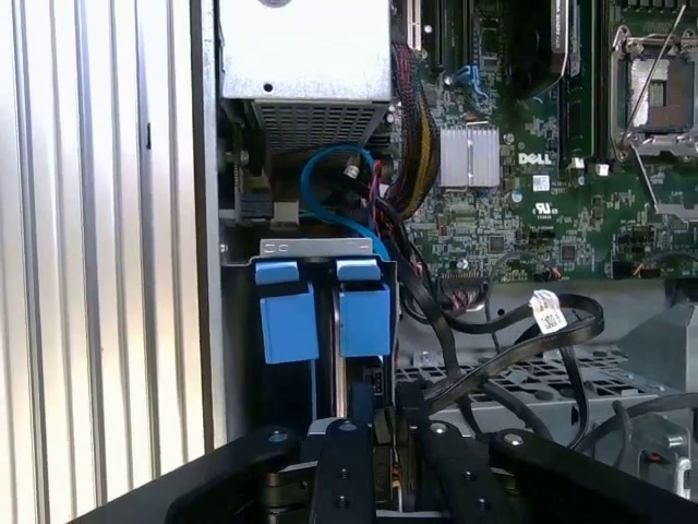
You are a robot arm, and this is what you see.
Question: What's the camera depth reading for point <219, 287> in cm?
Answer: 15.3

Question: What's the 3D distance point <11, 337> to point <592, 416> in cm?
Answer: 38.3

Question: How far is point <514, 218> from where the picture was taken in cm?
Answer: 31.9

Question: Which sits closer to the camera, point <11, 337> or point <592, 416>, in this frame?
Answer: point <592, 416>

